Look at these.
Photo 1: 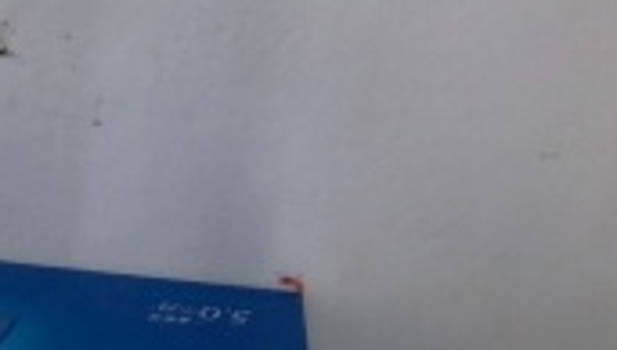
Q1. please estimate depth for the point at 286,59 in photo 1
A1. 0.273 m

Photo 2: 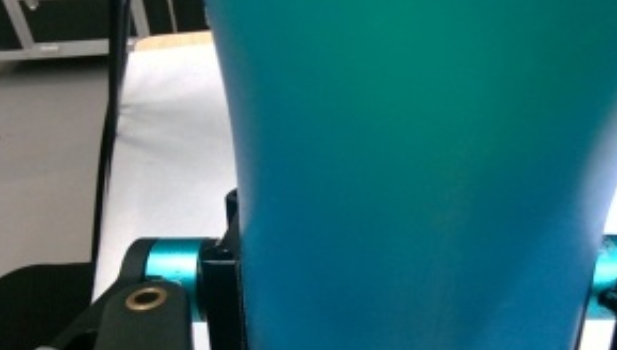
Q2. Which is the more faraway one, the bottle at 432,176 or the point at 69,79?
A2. the point at 69,79

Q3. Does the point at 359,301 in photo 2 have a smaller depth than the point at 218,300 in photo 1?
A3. yes

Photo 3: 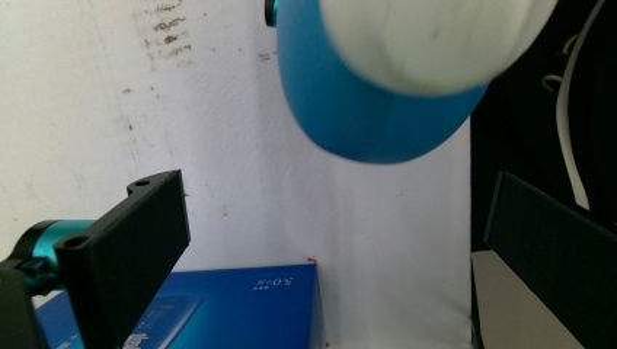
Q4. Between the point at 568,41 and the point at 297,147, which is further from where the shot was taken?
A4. the point at 568,41

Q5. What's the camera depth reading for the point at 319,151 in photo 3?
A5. 0.275 m

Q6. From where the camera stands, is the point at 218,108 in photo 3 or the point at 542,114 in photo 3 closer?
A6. the point at 218,108 in photo 3

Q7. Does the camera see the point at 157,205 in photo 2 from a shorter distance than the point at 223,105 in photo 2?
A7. yes

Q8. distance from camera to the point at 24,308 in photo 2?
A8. 0.326 m

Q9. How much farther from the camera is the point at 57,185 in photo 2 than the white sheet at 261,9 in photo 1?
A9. 1.127 m

